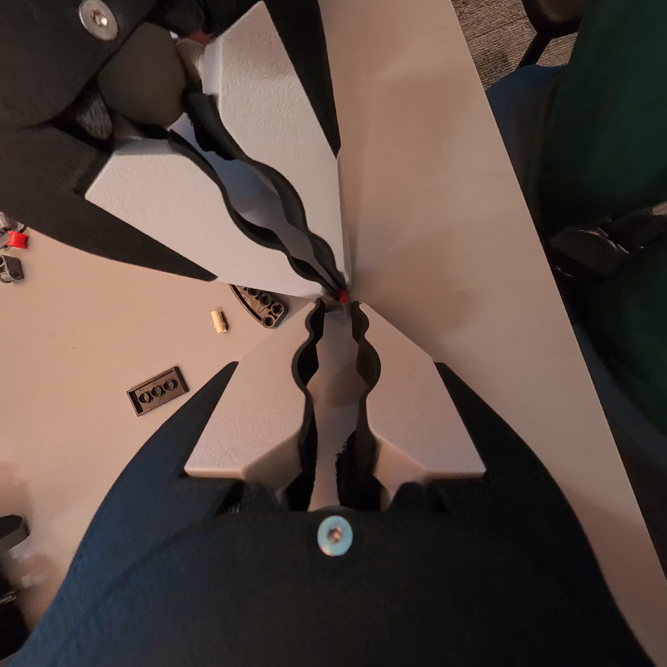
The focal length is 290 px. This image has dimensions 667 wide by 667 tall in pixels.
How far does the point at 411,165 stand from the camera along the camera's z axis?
5.98 inches

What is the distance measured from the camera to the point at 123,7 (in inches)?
2.20

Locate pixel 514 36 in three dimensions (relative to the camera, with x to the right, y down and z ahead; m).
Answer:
(0.527, -0.865, 0.840)

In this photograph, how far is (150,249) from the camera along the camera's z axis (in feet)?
0.283

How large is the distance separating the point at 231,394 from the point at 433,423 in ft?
0.181

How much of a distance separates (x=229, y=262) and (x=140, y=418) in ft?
0.403

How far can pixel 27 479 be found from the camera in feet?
0.568

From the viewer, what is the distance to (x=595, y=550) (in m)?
0.141

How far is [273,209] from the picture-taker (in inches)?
6.27

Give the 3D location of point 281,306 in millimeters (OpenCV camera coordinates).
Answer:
(-27, -14, 152)

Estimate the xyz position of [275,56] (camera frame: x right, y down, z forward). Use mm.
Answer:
(-15, -71, 75)

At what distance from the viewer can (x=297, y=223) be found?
0.360 feet

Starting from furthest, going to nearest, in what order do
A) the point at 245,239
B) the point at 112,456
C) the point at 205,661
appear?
1. the point at 112,456
2. the point at 245,239
3. the point at 205,661

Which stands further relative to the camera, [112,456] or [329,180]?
[112,456]

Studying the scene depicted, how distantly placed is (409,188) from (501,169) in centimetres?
4.7

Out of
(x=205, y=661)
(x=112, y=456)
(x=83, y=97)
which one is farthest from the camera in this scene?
(x=112, y=456)

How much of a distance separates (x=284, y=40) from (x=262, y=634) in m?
0.120

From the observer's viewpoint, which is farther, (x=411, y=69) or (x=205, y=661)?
(x=411, y=69)

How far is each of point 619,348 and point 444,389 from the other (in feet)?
0.429

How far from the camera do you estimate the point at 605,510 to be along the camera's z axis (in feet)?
0.461

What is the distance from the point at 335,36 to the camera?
0.156 m

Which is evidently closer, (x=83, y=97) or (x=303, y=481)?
(x=83, y=97)

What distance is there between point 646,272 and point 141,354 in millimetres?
252
